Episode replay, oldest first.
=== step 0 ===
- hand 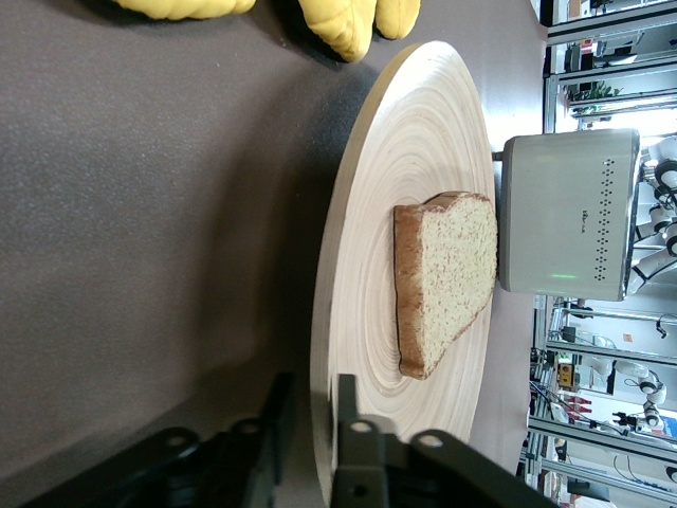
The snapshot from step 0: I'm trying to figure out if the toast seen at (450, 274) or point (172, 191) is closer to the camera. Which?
point (172, 191)
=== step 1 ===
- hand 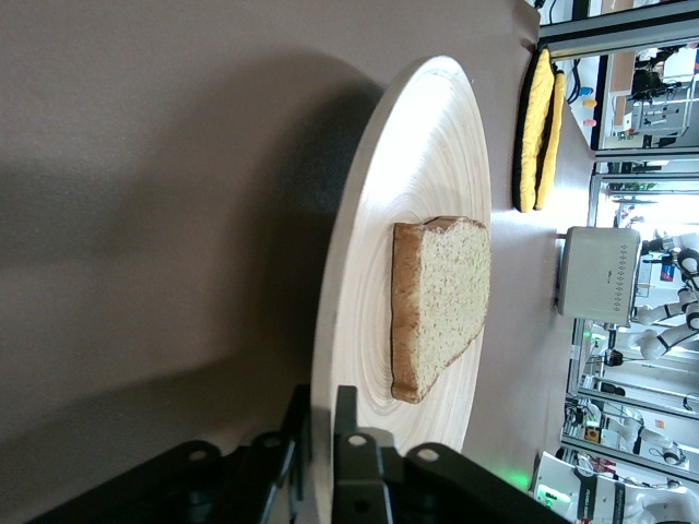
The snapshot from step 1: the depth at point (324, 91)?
23 cm
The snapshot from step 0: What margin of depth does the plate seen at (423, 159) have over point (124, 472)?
18 cm
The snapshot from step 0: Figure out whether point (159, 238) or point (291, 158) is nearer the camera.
point (159, 238)
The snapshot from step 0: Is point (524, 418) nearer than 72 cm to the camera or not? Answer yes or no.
no
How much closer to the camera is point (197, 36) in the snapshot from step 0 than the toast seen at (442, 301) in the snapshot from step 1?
15 cm
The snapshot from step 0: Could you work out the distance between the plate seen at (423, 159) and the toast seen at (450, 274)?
8 cm
